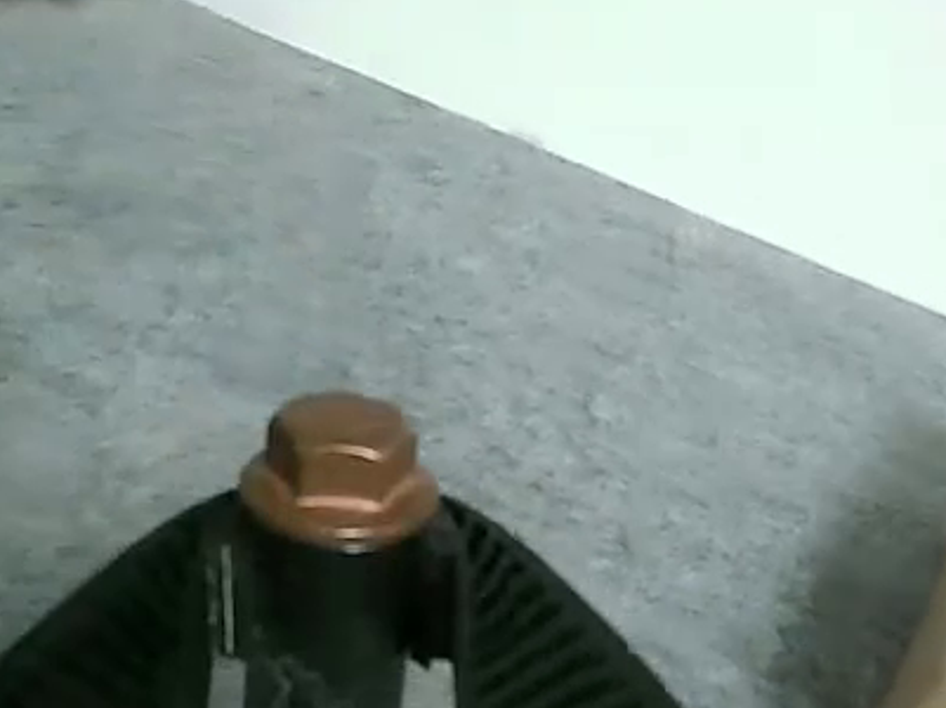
- is the copper-coloured bolt over 0.01 metres wide
True or false?
- True.
- Give me the direct distance from the copper-coloured bolt seen at [343, 466] to the black sleeve seen at [314, 657]. Use a full sentence.
- The copper-coloured bolt and the black sleeve sit about 0.02 metres from each other.
